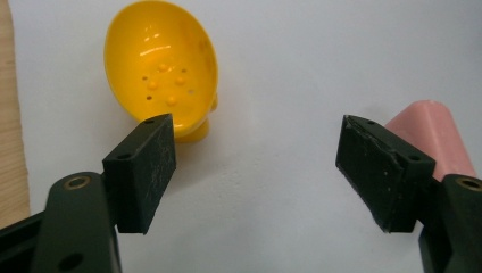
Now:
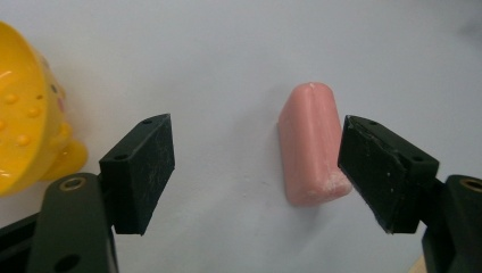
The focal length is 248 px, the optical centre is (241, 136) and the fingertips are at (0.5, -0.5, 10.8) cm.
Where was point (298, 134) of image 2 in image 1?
[419, 140]
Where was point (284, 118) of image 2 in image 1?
[396, 128]
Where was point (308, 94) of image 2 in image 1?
[428, 109]
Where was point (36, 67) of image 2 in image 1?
[188, 45]
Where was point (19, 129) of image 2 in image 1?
[169, 91]
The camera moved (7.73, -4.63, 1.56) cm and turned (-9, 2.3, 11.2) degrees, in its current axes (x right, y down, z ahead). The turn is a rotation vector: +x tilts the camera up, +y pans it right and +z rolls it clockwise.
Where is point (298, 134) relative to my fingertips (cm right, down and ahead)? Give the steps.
Same point in image 1: (419, 140)
Lens distortion: small
With the camera's turn undone = (419, 140) rotated by (9, -2.3, -11.2) degrees = (401, 68)
Parallax in x = 401 - 298 = 103 px
Pixels from centre = 401 - 241 = 160 px
Depth = (focal length * move right - pixels from centre * move ahead) / parallax = (248 * 7.73 - 160 * 1.56) / 103 = (1917.04 - 249.6) / 103 = 1667.44 / 103 = 16.2 cm
Right of the camera = (x - centre x) * depth / focal length = (298 - 241) * 16.2 / 248 = 3.7 cm
Down from the camera = (y - centre y) * depth / focal length = (134 - 136) * 16.2 / 248 = -0.1 cm
From the fingertips = (right, down, depth) - fingertips = (3.7, -0.1, 16.2) - (0.5, -0.5, 10.8) = (3.2, 0.4, 5.4) cm
If I closed now, would that point be between the fingertips? no
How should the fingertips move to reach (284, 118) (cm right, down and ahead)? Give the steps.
Same point in image 1: (396, 128)
Lens distortion: small
With the camera's turn undone = (396, 128) rotated by (9, -2.3, -11.2) degrees = (378, 60)
Parallax in x = 378 - 284 = 94 px
Pixels from centre = 378 - 241 = 137 px
Depth = (focal length * move right - pixels from centre * move ahead) / parallax = (248 * 7.73 - 137 * 1.56) / 94 = (1917.04 - 213.72) / 94 = 1703.32 / 94 = 18.1 cm
Right of the camera = (x - centre x) * depth / focal length = (284 - 241) * 18.1 / 248 = 3.1 cm
Down from the camera = (y - centre y) * depth / focal length = (118 - 136) * 18.1 / 248 = -1.3 cm
From the fingertips = (right, down, depth) - fingertips = (3.1, -1.3, 18.1) - (0.5, -0.5, 10.8) = (2.6, -0.8, 7.3) cm
If I closed now, would that point be between the fingertips? no
